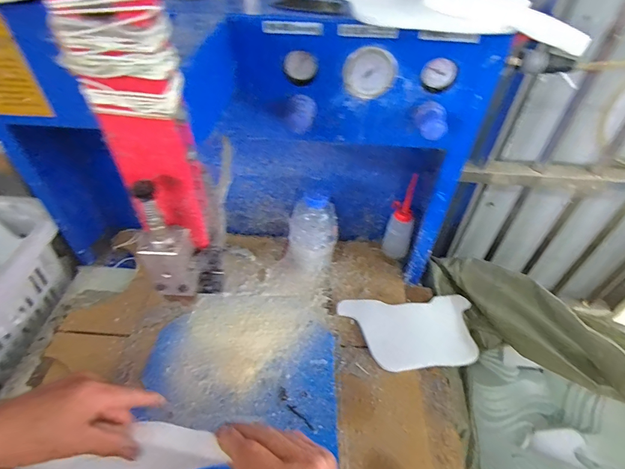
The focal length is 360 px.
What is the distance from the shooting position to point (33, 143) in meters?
0.530

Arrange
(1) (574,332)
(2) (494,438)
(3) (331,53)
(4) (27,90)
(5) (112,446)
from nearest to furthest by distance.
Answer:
(5) (112,446)
(3) (331,53)
(4) (27,90)
(1) (574,332)
(2) (494,438)

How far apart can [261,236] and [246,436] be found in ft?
1.673

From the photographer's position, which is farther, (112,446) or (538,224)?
(538,224)

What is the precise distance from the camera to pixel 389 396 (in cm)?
54.3

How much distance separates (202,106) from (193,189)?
0.503 feet

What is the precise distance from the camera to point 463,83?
42.2 cm

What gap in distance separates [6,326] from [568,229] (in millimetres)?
1139

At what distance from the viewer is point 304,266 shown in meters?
0.684

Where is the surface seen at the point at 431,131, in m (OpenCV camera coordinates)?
(0.141, -0.122, 0.423)

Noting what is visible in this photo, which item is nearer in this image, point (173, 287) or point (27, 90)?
point (173, 287)

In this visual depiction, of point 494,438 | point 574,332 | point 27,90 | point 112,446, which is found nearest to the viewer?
point 112,446

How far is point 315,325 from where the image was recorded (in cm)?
61.8

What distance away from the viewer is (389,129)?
46.2cm

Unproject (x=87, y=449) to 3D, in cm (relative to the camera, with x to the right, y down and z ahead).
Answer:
(-21.0, 20.0, 33.2)

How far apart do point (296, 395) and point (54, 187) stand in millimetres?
534

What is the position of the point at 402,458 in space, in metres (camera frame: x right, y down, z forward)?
(0.124, 0.308, 0.489)

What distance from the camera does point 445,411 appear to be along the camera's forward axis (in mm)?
537

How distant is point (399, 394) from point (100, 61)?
0.550 meters

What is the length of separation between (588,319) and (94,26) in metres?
0.857

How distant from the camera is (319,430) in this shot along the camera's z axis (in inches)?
19.69

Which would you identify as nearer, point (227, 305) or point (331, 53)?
point (331, 53)

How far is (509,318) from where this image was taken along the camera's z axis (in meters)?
0.669
